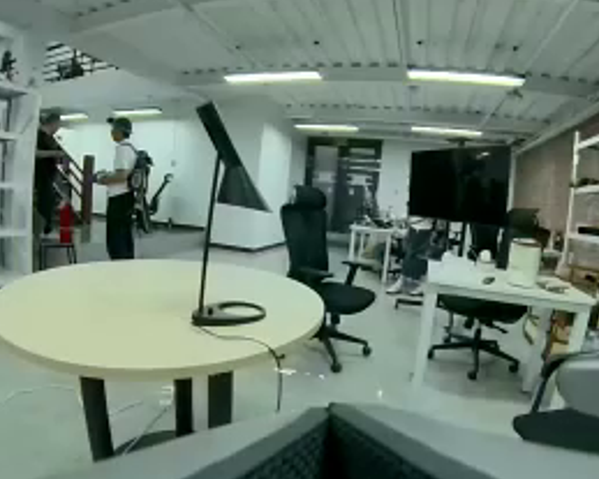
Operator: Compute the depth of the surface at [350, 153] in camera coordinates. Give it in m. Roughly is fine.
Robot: Roughly 5.79 m.
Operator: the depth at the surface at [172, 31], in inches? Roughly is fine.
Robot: Estimated at 147 in.
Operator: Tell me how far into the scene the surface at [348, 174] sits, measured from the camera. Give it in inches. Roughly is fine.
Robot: Maybe 231 in.
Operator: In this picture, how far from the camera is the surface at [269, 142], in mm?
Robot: The surface at [269, 142] sits about 5797 mm away.
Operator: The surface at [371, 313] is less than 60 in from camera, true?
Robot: No
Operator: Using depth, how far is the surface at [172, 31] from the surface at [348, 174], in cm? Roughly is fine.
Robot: It comes to 348 cm.
